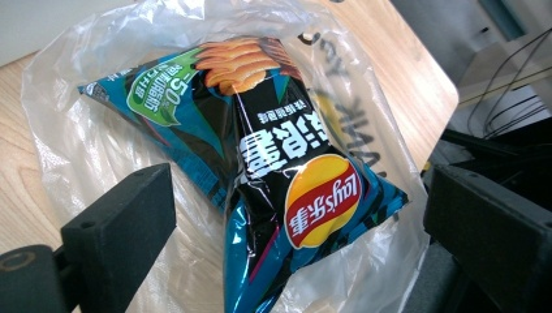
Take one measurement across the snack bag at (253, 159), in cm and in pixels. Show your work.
True size ~ 16.1 cm
Endpoints: (183, 52), (319, 259)
Apparent size = sqrt((319 - 183)**2 + (259 - 52)**2) = 248 px
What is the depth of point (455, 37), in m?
1.734
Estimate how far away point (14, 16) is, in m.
0.206
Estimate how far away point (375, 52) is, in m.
0.374
